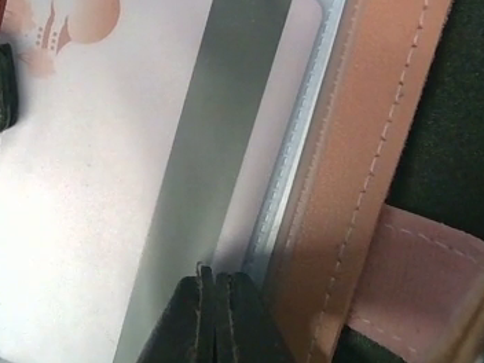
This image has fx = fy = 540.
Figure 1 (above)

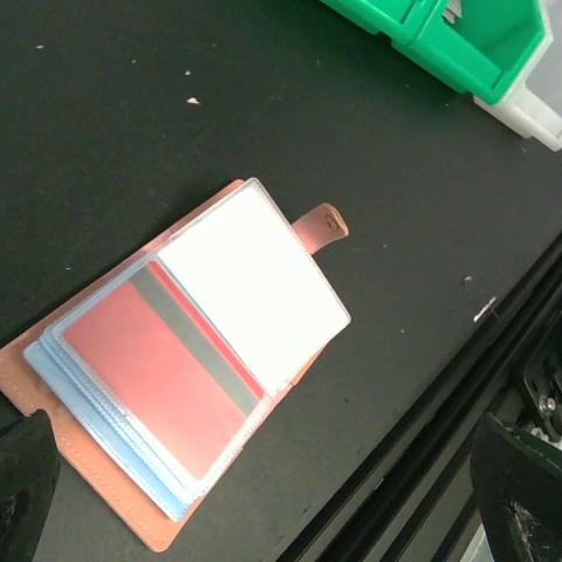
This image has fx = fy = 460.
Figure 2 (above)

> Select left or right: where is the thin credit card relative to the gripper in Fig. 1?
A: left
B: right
A
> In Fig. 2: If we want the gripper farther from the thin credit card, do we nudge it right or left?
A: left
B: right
B
